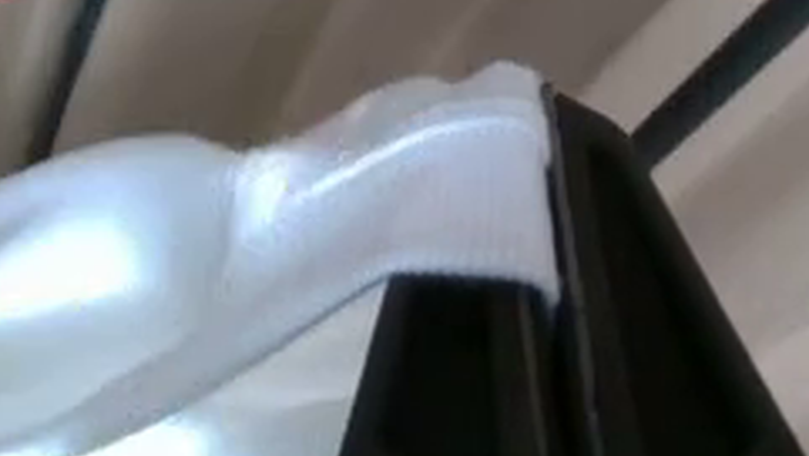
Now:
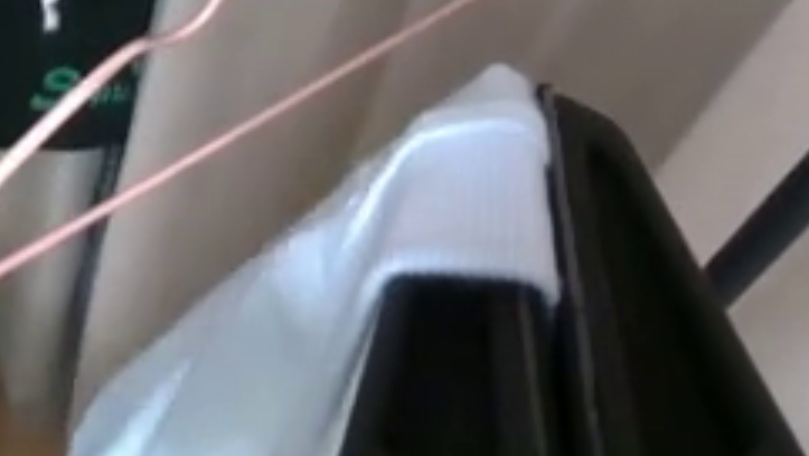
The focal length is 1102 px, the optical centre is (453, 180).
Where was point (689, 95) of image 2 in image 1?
out of view
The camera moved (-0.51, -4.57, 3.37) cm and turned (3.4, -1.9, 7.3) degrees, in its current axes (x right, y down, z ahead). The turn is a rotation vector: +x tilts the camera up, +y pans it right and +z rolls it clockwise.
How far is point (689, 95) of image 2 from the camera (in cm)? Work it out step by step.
Match in image 1: out of view, so can't triangulate
Estimated depth ≈ 66.8 cm
